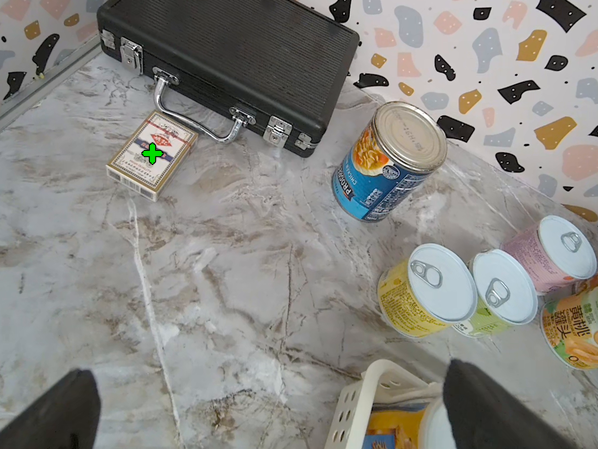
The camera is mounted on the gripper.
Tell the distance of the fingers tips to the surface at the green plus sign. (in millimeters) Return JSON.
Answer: {"answer_mm": 329}
